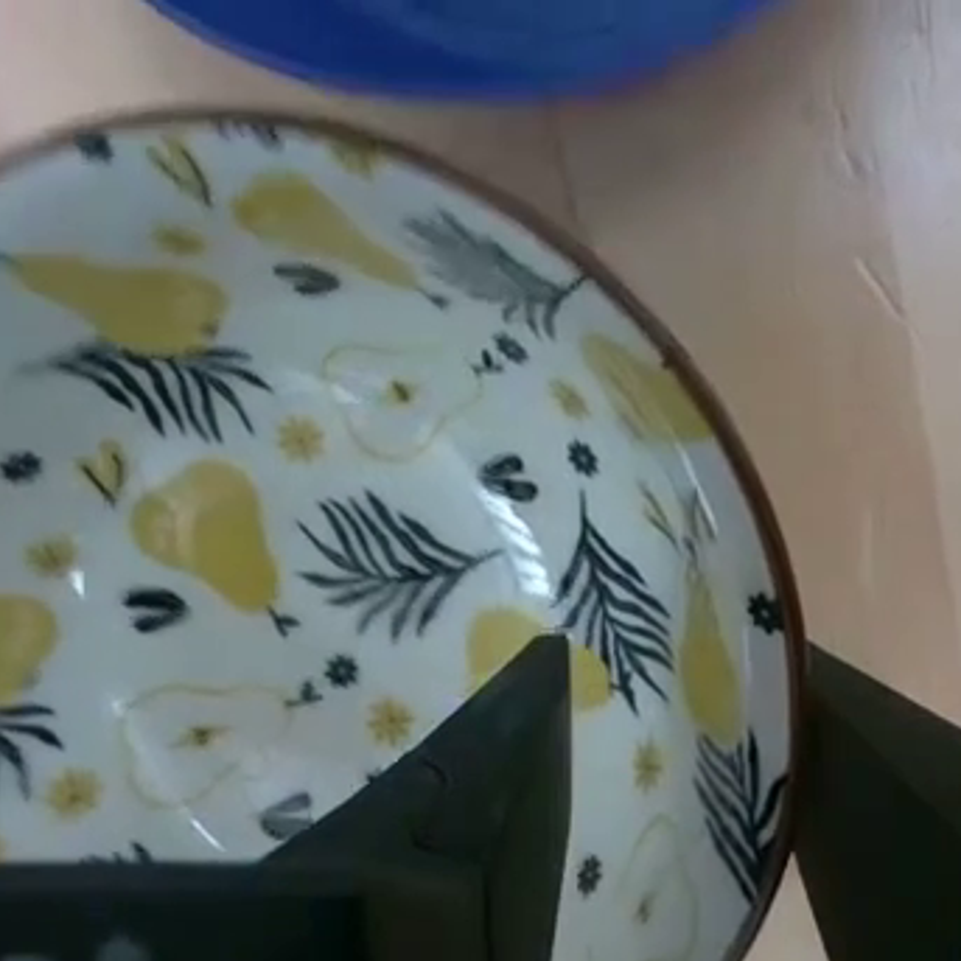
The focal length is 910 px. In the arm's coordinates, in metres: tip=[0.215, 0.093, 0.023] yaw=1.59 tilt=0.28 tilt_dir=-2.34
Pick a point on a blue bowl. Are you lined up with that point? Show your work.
Blue bowl: at (500, 51)
Going straight down, the gripper lands at: (694, 591)
Offset right in the picture ~ -0.028 m
Offset up in the picture ~ 0.080 m
Picture right, in the arm's axes = (cos(yaw), sin(yaw)) = (cos(1.59), sin(1.59)) = (-0.019, 1.000)
Picture up, in the arm's axes = (-sin(yaw), cos(yaw)) = (-1.000, -0.019)
Move = offset right * picture right + offset up * picture up = -0.028 * (-0.019, 1.000) + 0.080 * (-1.000, -0.019) = (-0.079, -0.030) m
New position = tip + move = (0.215, 0.093) + (-0.079, -0.030) = (0.136, 0.063) m
Length of the move = sqrt((-0.079)**2 + (-0.030)**2) = 0.085 m
Lined up (within 0.02 m)? 0.085 >= 0.02, so no
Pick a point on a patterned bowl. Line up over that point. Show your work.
Patterned bowl: at (256, 435)
Going straight down, the gripper lands at: (694, 591)
Offset right in the picture ~ -0.059 m
Offset up in the picture ~ 0.025 m
Picture right, in the arm's axes = (cos(yaw), sin(yaw)) = (cos(1.59), sin(1.59)) = (-0.019, 1.000)
Picture up, in the arm's axes = (-sin(yaw), cos(yaw)) = (-1.000, -0.019)
Move = offset right * picture right + offset up * picture up = -0.059 * (-0.019, 1.000) + 0.025 * (-1.000, -0.019) = (-0.024, -0.059) m
New position = tip + move = (0.215, 0.093) + (-0.024, -0.059) = (0.191, 0.034) m
Length of the move = sqrt((-0.024)**2 + (-0.059)**2) = 0.064 m
Lined up already (within 0.02 m)? 0.064 >= 0.02, so no
